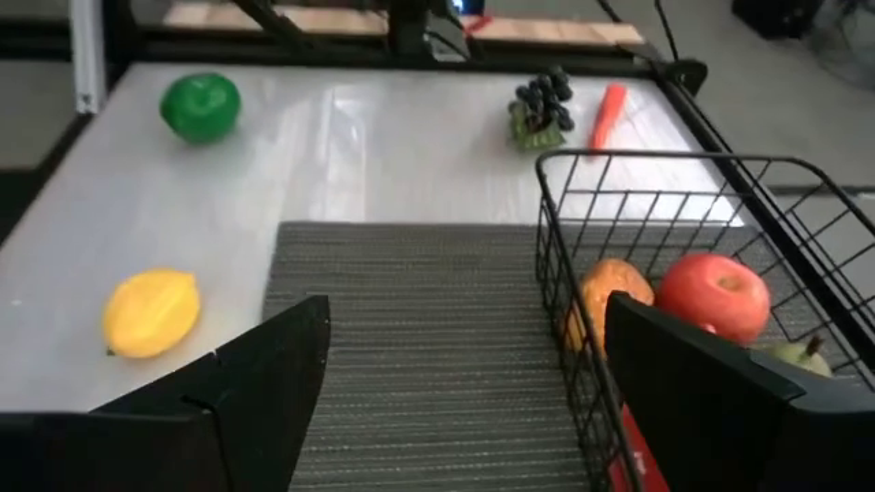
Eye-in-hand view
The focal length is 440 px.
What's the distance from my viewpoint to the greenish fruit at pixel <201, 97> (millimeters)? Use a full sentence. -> The greenish fruit at pixel <201, 97> appears at a camera distance of 445 millimeters.
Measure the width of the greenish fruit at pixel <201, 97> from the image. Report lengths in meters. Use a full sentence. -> Edge to edge, the greenish fruit at pixel <201, 97> spans 0.079 meters.
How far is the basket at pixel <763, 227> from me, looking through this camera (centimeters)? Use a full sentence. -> The camera sees the basket at pixel <763, 227> at a depth of 46.4 centimeters.
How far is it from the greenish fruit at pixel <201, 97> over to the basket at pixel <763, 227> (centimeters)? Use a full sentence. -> A string stretched from the greenish fruit at pixel <201, 97> to the basket at pixel <763, 227> would measure 60.3 centimeters.
